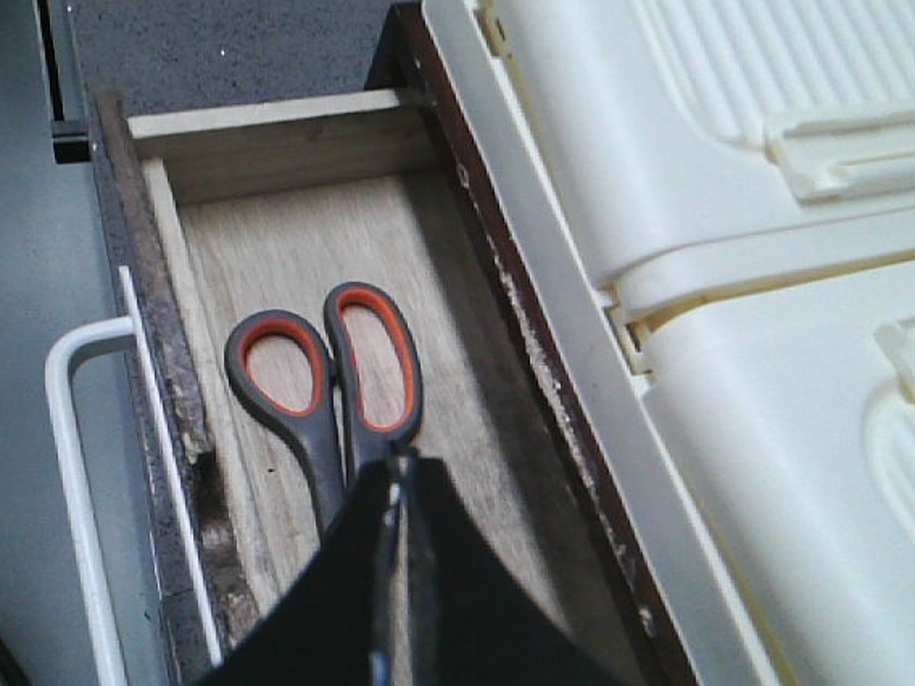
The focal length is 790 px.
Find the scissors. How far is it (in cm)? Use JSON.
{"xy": [308, 429], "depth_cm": 29.6}
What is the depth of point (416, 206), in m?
0.364
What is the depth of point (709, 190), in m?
0.217
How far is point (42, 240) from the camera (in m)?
1.400
